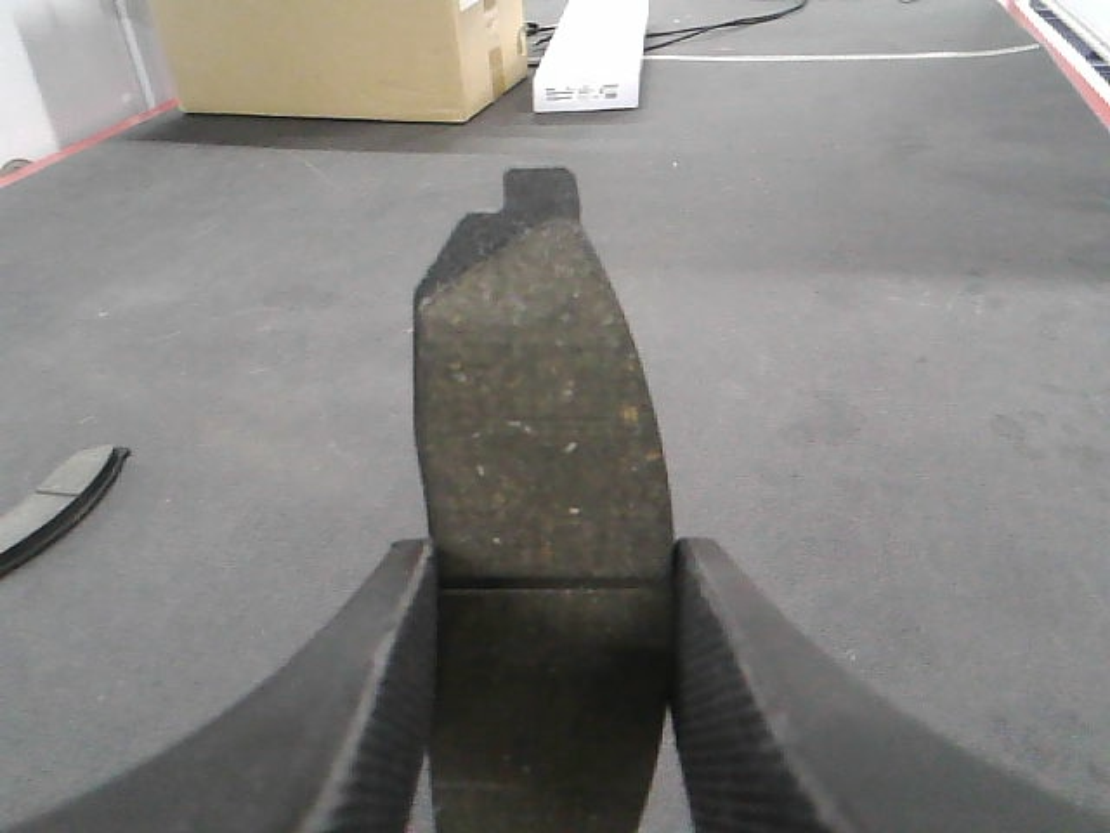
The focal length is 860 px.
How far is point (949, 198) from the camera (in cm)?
82.3
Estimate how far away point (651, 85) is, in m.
1.244
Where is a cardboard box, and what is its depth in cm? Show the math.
Location: (330, 59)
Edge pixels: (169, 60), (526, 60)
Size in pixels = 526 − 169 = 357 px
Real size ≈ 50.9 cm
Distance from the camera = focal length × real size / size in pixels = 860 × 50.9 / 357 = 122.6 cm
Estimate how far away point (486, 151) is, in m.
1.045
